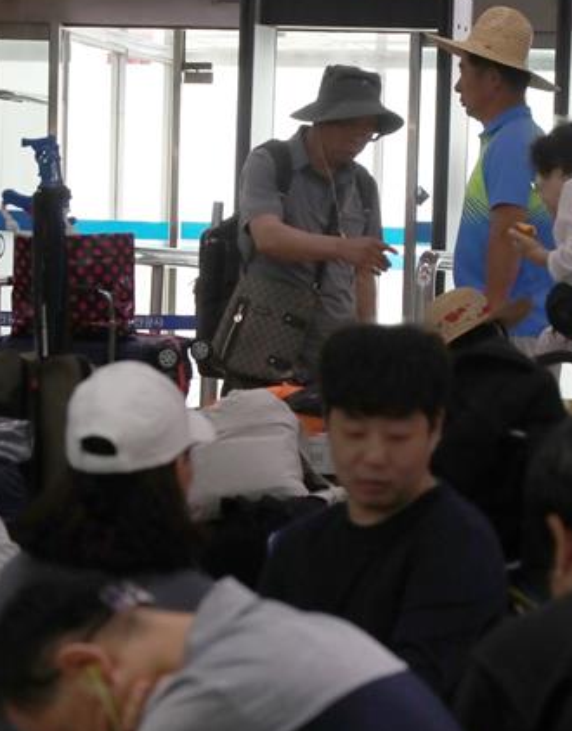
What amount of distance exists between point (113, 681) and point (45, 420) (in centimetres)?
568

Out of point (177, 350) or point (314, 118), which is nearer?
point (314, 118)

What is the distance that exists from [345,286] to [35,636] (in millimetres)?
6281

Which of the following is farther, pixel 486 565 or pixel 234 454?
pixel 234 454

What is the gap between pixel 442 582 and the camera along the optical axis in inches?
203

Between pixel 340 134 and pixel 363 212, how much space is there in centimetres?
32

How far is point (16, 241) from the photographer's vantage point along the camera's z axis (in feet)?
41.8

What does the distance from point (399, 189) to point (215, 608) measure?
630 inches

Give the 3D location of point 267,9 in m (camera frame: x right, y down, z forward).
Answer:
(-0.09, -1.79, 18.39)

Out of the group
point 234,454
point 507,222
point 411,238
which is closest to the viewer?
point 234,454

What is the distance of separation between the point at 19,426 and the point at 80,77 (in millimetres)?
12393

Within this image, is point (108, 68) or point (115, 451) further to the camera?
point (108, 68)

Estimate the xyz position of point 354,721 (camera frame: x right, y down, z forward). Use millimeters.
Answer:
(66, 343, 3524)

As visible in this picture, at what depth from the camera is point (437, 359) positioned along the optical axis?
18.3 ft

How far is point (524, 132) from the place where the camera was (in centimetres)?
935

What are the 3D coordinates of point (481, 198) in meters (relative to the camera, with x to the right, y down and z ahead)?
(0.51, -0.43, 9.50)

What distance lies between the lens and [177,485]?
5266 millimetres

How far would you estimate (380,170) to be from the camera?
774 inches

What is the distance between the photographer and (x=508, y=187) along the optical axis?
370 inches

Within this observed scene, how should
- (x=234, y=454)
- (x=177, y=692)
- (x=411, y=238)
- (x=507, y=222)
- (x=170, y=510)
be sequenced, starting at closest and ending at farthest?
(x=177, y=692)
(x=170, y=510)
(x=234, y=454)
(x=507, y=222)
(x=411, y=238)

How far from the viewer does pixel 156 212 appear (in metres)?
21.7

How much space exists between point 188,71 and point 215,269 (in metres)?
8.82

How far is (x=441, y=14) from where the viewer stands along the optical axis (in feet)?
58.5
